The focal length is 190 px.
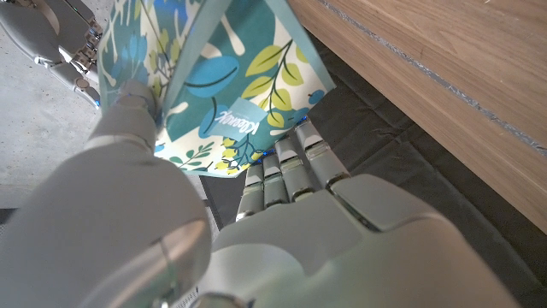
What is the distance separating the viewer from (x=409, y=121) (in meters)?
0.566

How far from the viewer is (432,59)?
0.308 metres

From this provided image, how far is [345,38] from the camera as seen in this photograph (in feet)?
1.757

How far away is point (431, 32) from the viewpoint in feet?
0.883

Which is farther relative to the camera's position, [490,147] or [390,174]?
[390,174]

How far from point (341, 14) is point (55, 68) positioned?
533 mm

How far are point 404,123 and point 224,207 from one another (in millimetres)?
767

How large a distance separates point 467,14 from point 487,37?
0.031m

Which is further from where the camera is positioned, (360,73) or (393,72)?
(360,73)

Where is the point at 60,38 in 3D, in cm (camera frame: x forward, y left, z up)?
(26.2, 28.5, 15.1)

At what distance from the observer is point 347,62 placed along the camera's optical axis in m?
0.673

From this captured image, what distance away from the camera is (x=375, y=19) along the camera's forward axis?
1.171ft

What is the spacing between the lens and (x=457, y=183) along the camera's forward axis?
49.3 centimetres

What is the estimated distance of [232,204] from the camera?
0.879 m

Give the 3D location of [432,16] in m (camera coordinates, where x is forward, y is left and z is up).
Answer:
(0.250, -0.212, 0.170)

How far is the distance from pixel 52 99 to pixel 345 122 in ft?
3.750

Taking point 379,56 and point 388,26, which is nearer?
point 388,26

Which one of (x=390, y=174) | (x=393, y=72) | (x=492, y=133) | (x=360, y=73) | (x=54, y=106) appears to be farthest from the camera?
(x=54, y=106)

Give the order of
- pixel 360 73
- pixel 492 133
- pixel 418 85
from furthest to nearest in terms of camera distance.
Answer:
pixel 360 73
pixel 418 85
pixel 492 133

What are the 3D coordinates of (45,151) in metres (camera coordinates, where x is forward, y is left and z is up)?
(0.899, 1.048, 0.029)

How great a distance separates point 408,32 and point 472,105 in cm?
14.9

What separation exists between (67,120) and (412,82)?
1280 millimetres

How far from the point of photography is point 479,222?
463 mm
